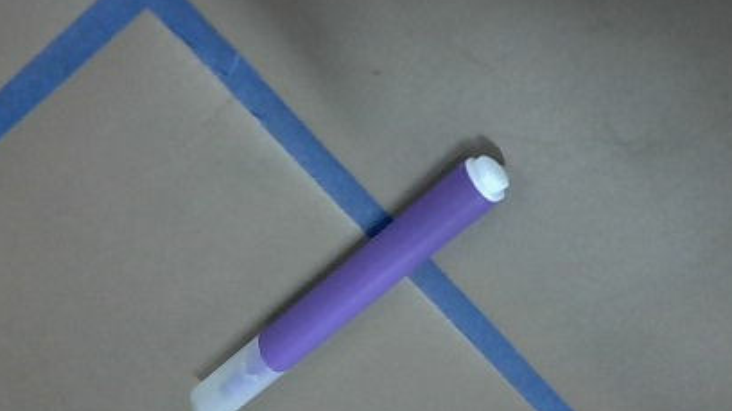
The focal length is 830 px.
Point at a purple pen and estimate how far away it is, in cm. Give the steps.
Location: (474, 187)
Opposite edges: (332, 273), (363, 310)
Apparent size = sqrt((363 - 332)^2 + (310 - 273)^2) = 48 px
Physical size: about 1.4 cm
Distance = focal length * physical size / apparent size = 830 * 1.4 / 48 = 24.2 cm
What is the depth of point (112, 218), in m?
0.24
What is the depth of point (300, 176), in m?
0.24
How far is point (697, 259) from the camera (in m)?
0.25
